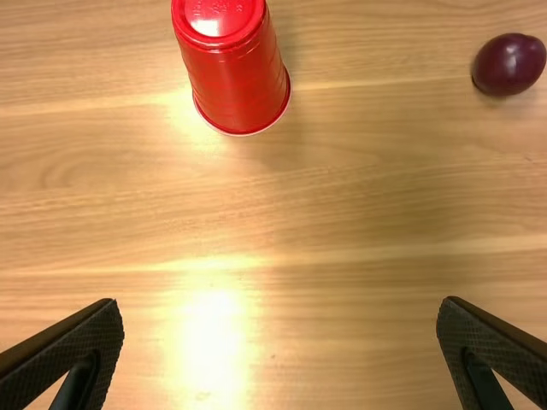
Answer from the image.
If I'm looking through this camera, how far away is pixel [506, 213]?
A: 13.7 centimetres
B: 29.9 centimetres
B
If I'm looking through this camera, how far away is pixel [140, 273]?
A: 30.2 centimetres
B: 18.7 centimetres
A
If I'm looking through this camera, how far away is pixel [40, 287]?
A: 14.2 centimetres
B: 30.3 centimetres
B
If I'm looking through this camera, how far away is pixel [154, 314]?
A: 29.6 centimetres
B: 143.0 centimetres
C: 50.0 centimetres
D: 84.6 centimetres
A
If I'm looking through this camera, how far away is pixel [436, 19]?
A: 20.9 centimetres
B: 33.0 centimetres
B
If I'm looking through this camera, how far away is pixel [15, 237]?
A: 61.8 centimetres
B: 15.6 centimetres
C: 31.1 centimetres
C
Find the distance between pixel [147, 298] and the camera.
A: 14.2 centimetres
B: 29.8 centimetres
B
